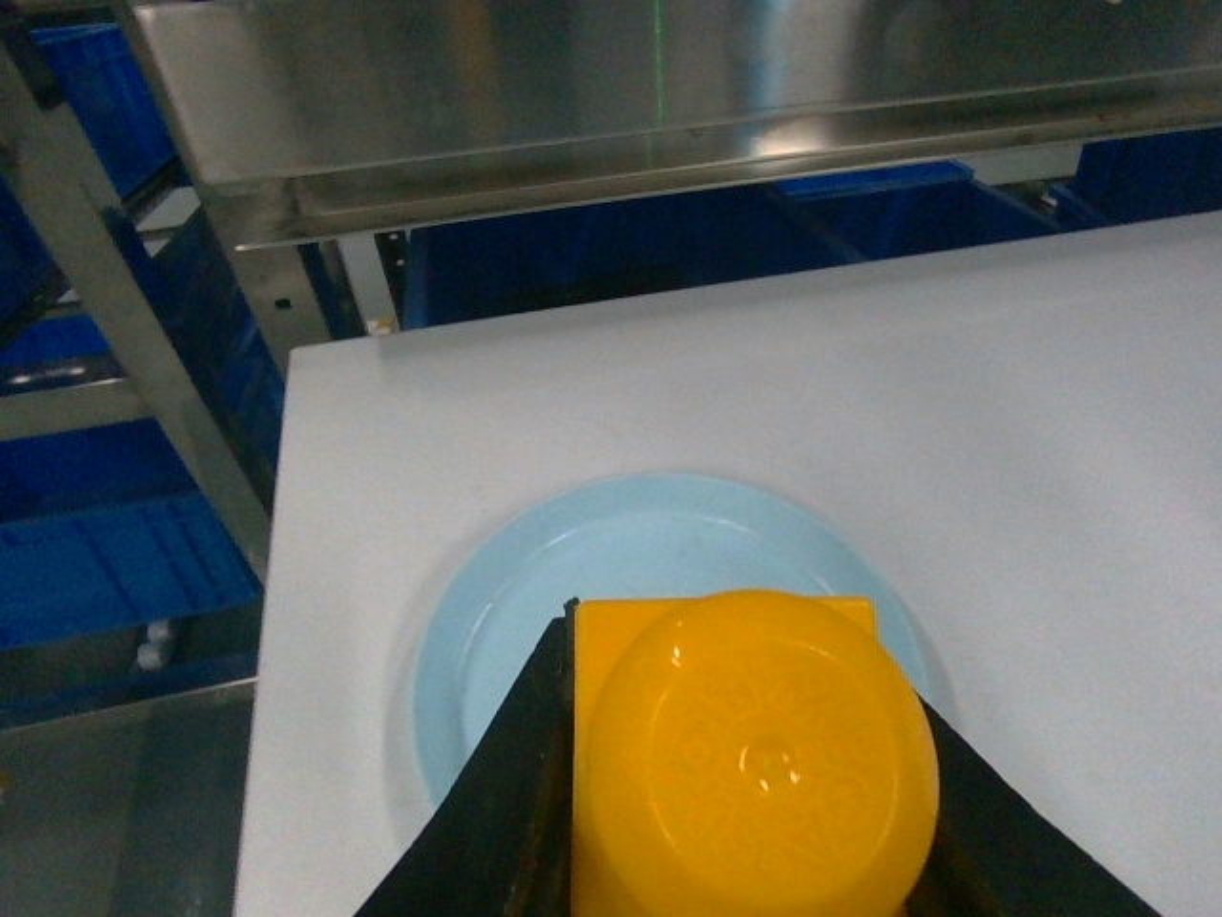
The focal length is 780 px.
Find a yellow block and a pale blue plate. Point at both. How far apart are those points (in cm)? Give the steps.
Yellow block: pixel (755, 757), depth ≈ 6.3 cm
Pale blue plate: pixel (632, 556), depth ≈ 31.9 cm
Offset across the image ≈ 1.2 cm
Depth offset = 31.9 - 6.3 = 25.6 cm
Straight-line distance = sqrt(offset across the image^2 + depth offset^2) = sqrt(1.2^2 + 25.6^2) = 25.6 cm
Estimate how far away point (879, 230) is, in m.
1.112
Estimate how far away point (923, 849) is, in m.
0.063
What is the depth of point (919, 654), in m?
0.290
